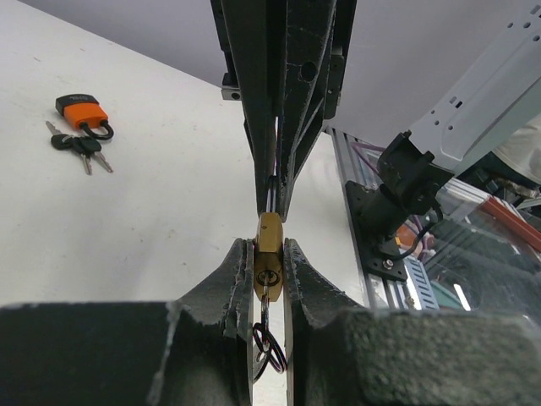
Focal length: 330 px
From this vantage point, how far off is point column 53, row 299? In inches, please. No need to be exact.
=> Approximately 10 in.
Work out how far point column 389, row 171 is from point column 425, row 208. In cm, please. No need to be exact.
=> Just about 7 cm.
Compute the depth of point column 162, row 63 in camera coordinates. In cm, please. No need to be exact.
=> The camera is 65 cm from point column 162, row 63.
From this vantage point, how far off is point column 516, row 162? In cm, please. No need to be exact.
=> Somewhere near 156 cm.
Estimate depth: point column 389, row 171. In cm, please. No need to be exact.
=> Estimated at 44 cm.
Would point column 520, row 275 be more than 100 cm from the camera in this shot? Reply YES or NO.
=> NO
